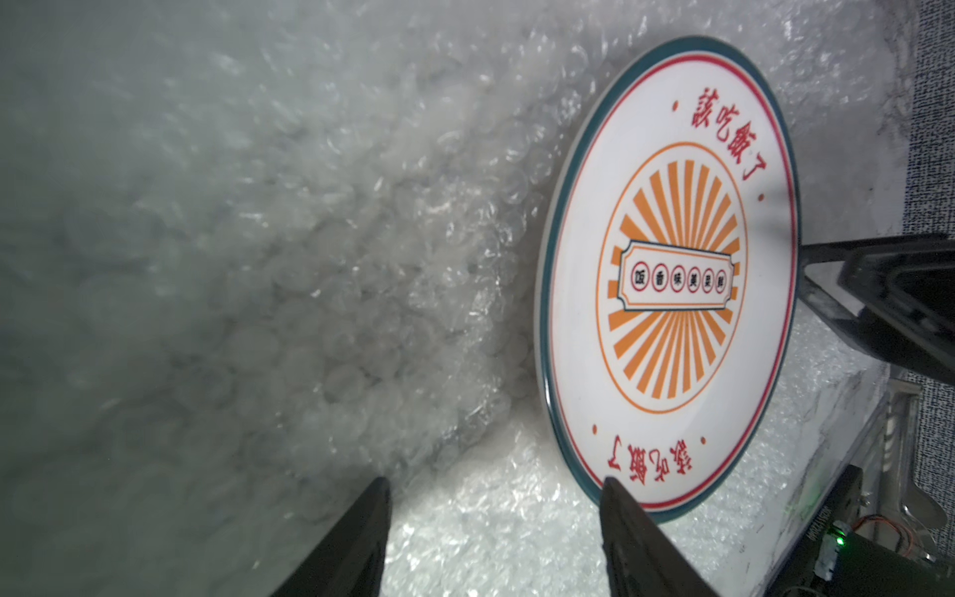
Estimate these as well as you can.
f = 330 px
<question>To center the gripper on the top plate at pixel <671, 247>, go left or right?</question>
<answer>right</answer>
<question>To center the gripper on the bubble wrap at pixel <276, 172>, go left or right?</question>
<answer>left</answer>
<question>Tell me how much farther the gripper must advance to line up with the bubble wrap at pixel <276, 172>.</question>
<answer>~1.3 centimetres</answer>
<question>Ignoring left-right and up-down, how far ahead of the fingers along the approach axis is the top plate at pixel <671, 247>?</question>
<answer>~7.3 centimetres</answer>
